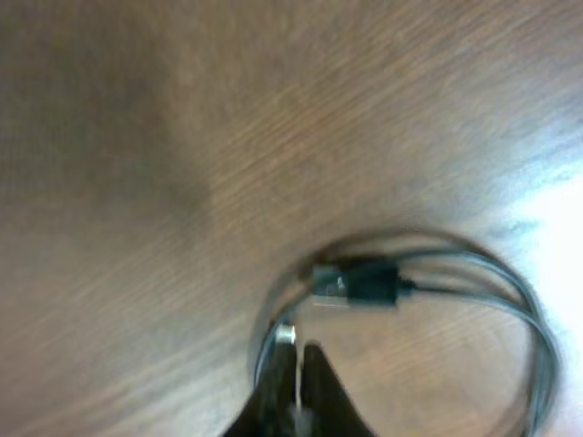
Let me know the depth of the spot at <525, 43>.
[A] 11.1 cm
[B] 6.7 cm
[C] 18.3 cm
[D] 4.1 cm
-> [A] 11.1 cm
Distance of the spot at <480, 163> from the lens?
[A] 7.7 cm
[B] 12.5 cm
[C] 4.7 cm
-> [B] 12.5 cm
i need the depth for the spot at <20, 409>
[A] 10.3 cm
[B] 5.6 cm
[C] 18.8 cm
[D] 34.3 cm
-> [C] 18.8 cm
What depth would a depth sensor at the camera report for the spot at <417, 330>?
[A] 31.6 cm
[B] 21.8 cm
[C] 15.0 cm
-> [C] 15.0 cm
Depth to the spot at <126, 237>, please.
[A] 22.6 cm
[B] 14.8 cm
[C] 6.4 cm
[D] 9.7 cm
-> [B] 14.8 cm
